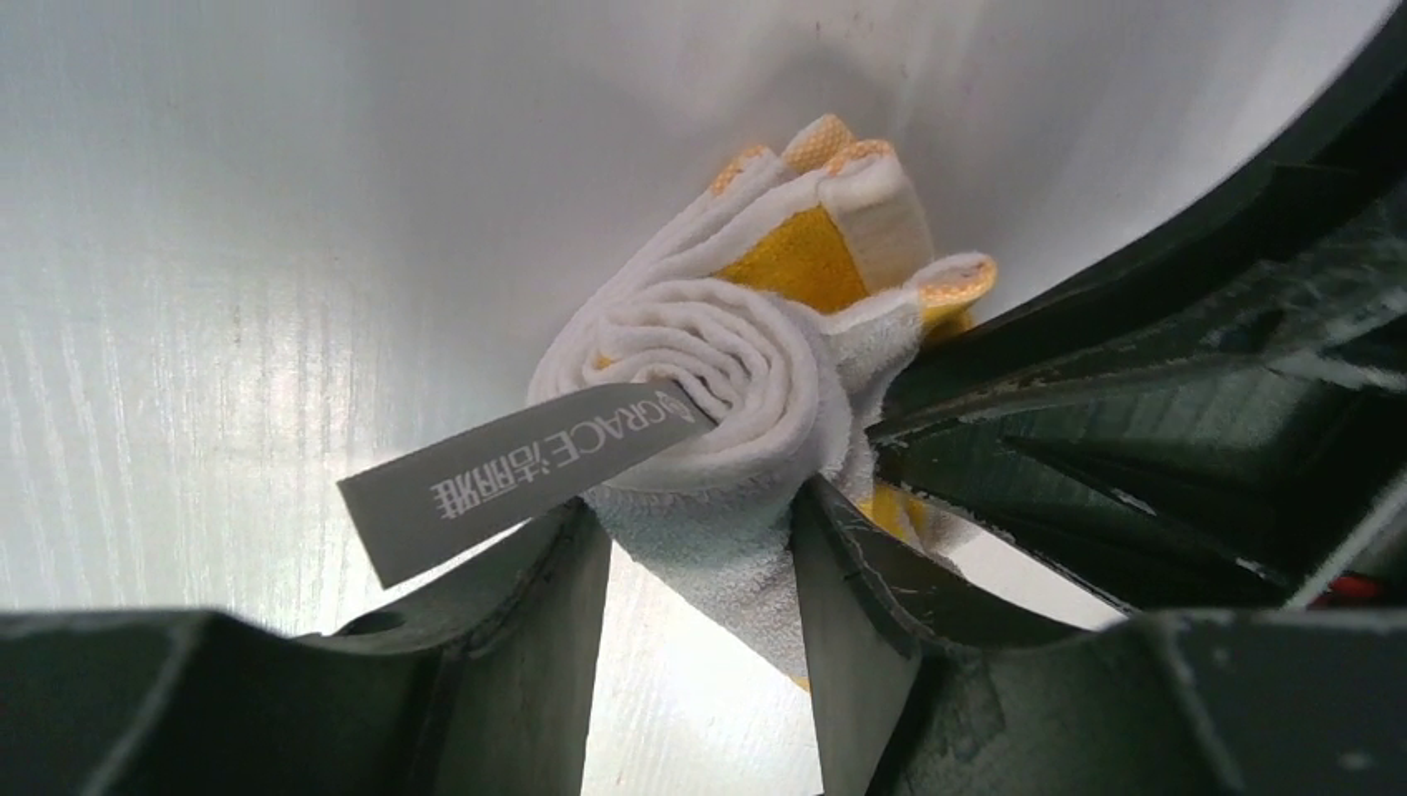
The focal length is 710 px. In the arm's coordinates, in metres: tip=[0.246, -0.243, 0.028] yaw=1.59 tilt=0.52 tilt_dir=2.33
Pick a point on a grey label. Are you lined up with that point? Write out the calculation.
Grey label: at (510, 480)
Where the gripper would land: (699, 485)
Error right in the picture ≈ -0.039 m
Error up in the picture ≈ 0.035 m
Picture right, in the arm's axes = (cos(yaw), sin(yaw)) = (cos(1.59), sin(1.59)) = (-0.019, 1.000)
Picture up, in the arm's axes = (-sin(yaw), cos(yaw)) = (-1.000, -0.019)
Move = error right × picture right + error up × picture up = -0.039 × (-0.019, 1.000) + 0.035 × (-1.000, -0.019) = (-0.034, -0.040) m
Target = tip + move = (0.246, -0.243) + (-0.034, -0.040) = (0.212, -0.283) m
Length of the move = √((-0.034)² + (-0.040)²) = 0.052 m
Lined up (within 0.02 m)? 0.052 ≥ 0.02, so no
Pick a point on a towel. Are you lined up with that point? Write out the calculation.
Towel: at (778, 302)
Where the gripper would land: (699, 485)
Error right in the picture ≈ 0.015 m
Error up in the picture ≈ 0.041 m
Picture right, in the arm's axes = (cos(yaw), sin(yaw)) = (cos(1.59), sin(1.59)) = (-0.019, 1.000)
Picture up, in the arm's axes = (-sin(yaw), cos(yaw)) = (-1.000, -0.019)
Move = error right × picture right + error up × picture up = 0.015 × (-0.019, 1.000) + 0.041 × (-1.000, -0.019) = (-0.041, 0.014) m
Target = tip + move = (0.246, -0.243) + (-0.041, 0.014) = (0.205, -0.229) m
Length of the move = √((-0.041)² + 0.014²) = 0.043 m
Lined up (within 0.02 m)? 0.043 ≥ 0.02, so no
